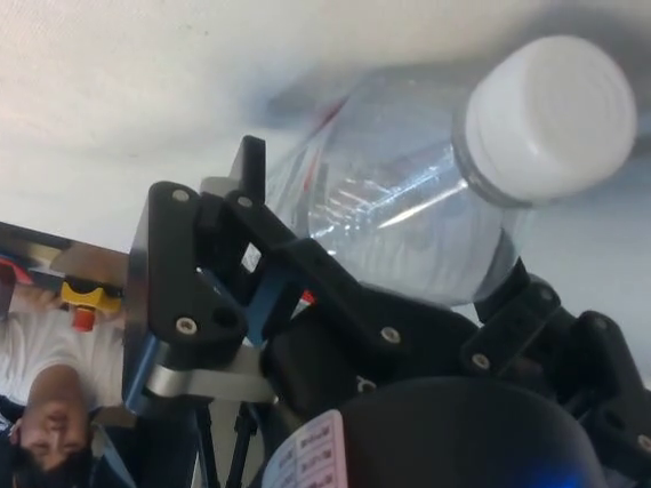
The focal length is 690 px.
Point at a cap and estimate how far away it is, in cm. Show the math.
Position in the image: (552, 114)
Opposite edges: (515, 51), (584, 189)
Size in the image = sqrt((584 - 515)^2 + (189 - 51)^2) = 154 px
Actual size: about 3.3 cm
Distance = focal length * actual size / size in the image = 690 * 3.3 / 154 = 14.8 cm
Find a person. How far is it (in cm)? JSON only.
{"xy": [35, 378], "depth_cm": 180.3}
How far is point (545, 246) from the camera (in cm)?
34.7
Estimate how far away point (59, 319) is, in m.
1.827
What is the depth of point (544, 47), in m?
0.147
